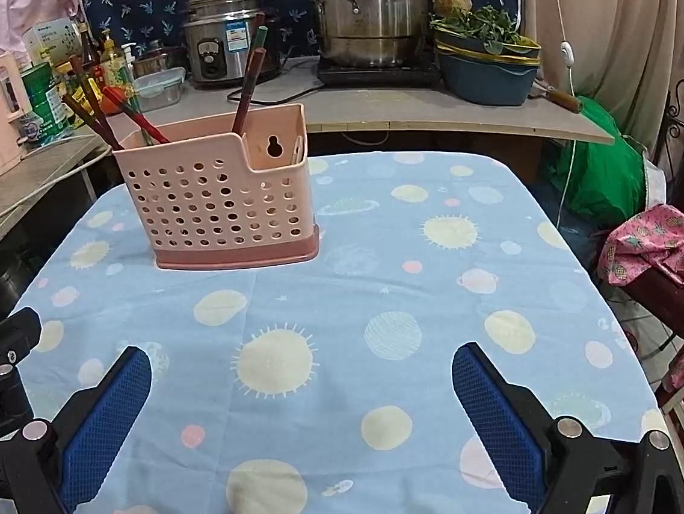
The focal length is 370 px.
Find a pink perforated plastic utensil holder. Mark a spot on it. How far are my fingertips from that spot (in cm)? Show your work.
Where the fingertips would meet: pixel (305, 349), depth ~ 12.9 cm
Pink perforated plastic utensil holder: pixel (217, 199), depth ~ 34.0 cm
Forward = object depth - fingertip depth = 34.0 - 12.9 = 21.1 cm
Right of the fingertips ~ -8.0 cm
Down from the fingertips ~ -8.0 cm
Straight-line distance = sqrt(forward**2 + right**2 + down**2) = sqrt(21.1**2 + (-8.0)**2 + (-8.0)**2) = 23.9 cm
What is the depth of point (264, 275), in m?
0.37
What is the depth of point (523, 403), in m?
0.07
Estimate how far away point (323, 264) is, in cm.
37.2
